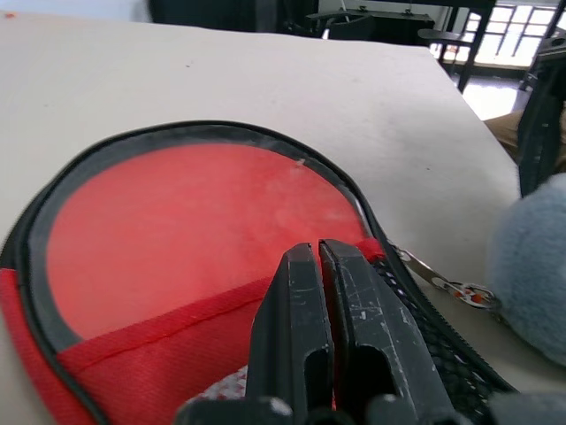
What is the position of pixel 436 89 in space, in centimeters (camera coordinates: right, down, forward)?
(18.1, -15.0, 41.1)

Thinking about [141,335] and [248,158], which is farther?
[248,158]

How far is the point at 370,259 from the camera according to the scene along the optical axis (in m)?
0.144

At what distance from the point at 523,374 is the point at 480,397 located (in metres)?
0.046

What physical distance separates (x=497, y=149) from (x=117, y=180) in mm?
295

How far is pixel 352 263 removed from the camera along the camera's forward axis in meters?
0.079

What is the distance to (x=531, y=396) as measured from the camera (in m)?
0.051

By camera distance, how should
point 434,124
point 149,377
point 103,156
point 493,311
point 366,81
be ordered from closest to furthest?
1. point 149,377
2. point 493,311
3. point 103,156
4. point 434,124
5. point 366,81

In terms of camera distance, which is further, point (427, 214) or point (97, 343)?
point (427, 214)

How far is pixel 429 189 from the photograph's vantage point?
0.773ft

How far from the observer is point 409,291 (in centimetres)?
13.3

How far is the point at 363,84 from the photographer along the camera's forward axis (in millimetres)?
411

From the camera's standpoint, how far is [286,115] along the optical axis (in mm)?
326

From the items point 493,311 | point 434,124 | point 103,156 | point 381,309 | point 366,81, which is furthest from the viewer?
point 366,81

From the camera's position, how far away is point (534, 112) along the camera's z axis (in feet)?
0.502

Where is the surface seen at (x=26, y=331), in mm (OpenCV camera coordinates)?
(-97, 44, 129)

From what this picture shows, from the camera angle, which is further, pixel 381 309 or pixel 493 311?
pixel 493 311

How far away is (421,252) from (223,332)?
0.372 feet

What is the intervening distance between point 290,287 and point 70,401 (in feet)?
0.299

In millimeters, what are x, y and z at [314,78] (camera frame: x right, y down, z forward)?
(37, -166, 419)

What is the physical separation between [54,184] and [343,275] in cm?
17.7

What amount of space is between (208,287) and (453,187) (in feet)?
0.601

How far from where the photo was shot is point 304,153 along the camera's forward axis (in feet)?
0.720
